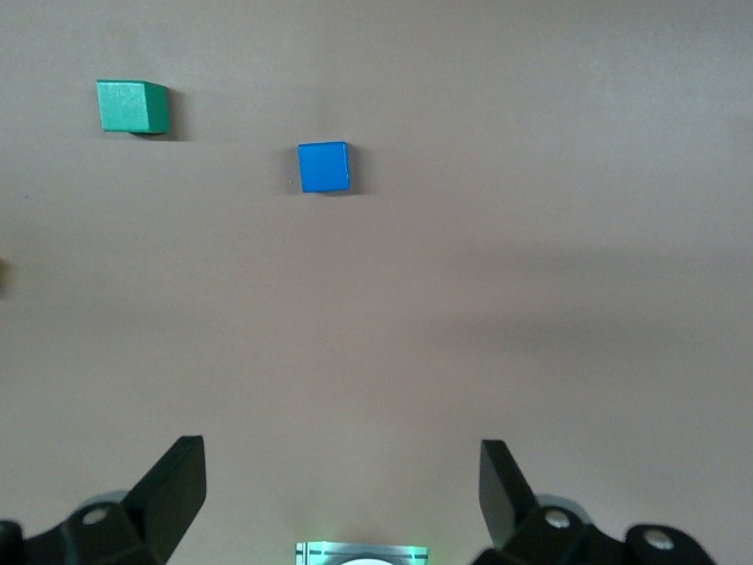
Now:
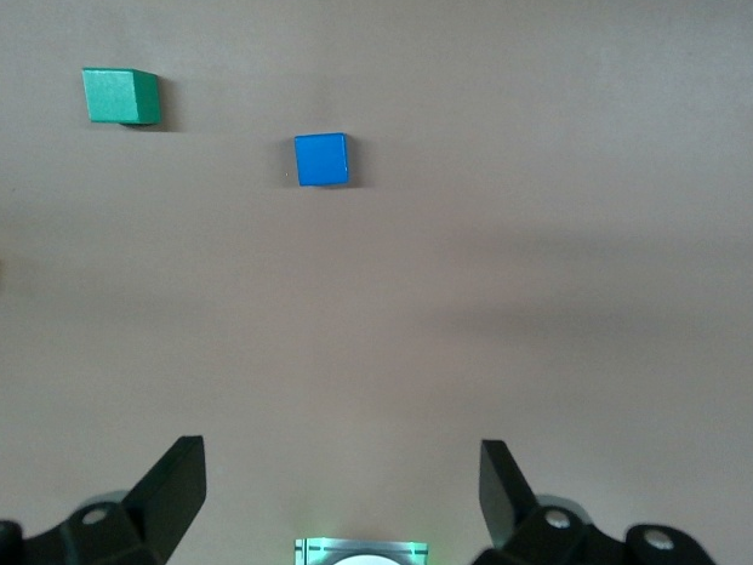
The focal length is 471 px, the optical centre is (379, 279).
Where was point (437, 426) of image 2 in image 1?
[436, 428]
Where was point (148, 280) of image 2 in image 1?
[155, 284]
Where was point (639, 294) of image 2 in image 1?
[633, 297]
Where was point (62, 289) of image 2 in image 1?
[71, 293]
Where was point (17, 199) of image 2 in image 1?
[30, 205]
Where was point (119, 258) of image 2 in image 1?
[127, 263]
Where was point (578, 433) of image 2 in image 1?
[576, 436]
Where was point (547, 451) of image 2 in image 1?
[545, 454]
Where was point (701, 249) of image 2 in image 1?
[692, 253]
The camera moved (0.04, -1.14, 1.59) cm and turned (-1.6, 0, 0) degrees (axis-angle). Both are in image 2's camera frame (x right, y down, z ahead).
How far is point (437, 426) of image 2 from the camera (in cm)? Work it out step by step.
Match in image 1: (436, 428)
Lens distortion: small
With the camera's turn undone = (436, 428) rotated by (1.6, 0, 0) degrees = (436, 414)
Shift in y = 414 - 426 = -12 px
Pixels from centre = 414 - 279 = 135 px
Depth = (focal length · move down - pixels from centre · move ahead) / shift = (471 · (-1.14) - 135 · 1.59) / (-12) = (-536.94 - 214.65) / (-12) = -751.59 / (-12) = 62.6 cm
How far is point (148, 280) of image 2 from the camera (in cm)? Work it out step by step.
Match in image 1: (155, 284)
Lens distortion: small
With the camera's turn undone = (155, 284) rotated by (1.6, 0, 0) degrees = (155, 271)
Shift in y = 271 - 280 = -9 px, too small to triangulate
Estimated depth ≈ 55.6 cm
